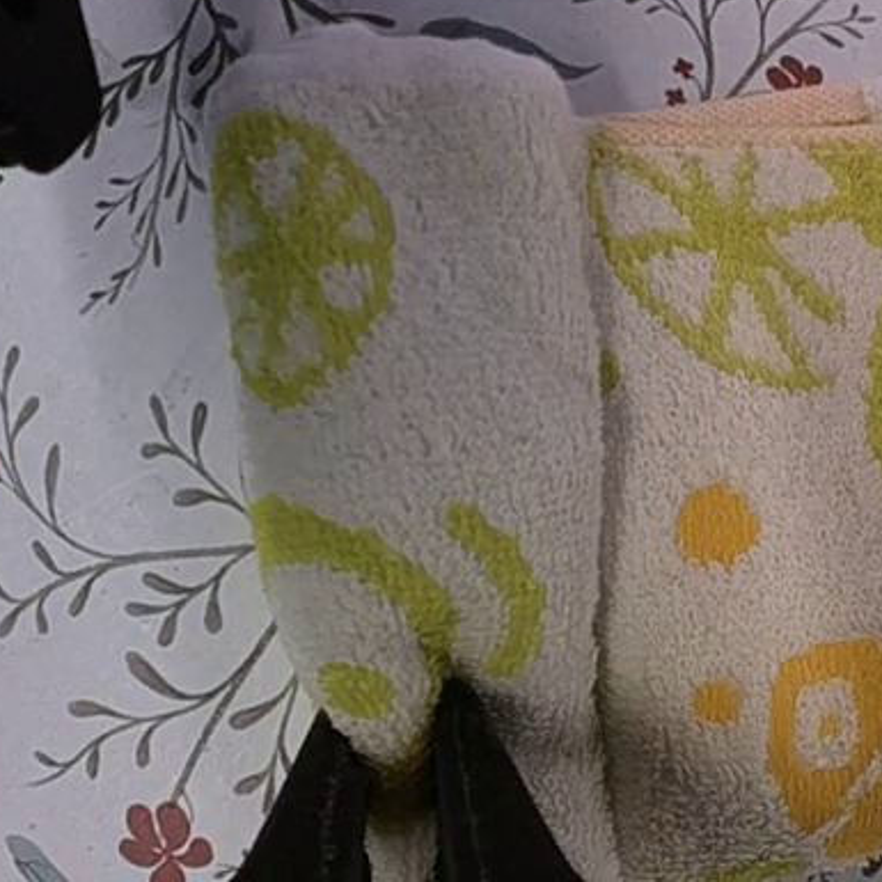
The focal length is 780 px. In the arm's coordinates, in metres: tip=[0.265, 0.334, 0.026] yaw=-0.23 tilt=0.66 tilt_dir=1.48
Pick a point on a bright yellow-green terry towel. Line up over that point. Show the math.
Bright yellow-green terry towel: pixel (690, 429)
Where the gripper would land: (414, 689)
Gap right in the picture ≈ 0.039 m
Gap up in the picture ≈ 0.038 m
Picture right, in the arm's axes = (cos(yaw), sin(yaw)) = (cos(-0.23), sin(-0.23)) = (0.974, -0.228)
Picture up, in the arm's axes = (-sin(yaw), cos(yaw)) = (0.228, 0.974)
Move = gap right · picture right + gap up · picture up = 0.039 · (0.974, -0.228) + 0.038 · (0.228, 0.974) = (0.047, 0.028) m
New position = tip + move = (0.265, 0.334) + (0.047, 0.028) = (0.312, 0.362) m
Distance to move = √(0.047² + 0.028²) = 0.055 m
Already lined up (within 0.02 m)? 0.055 ≥ 0.02, so no
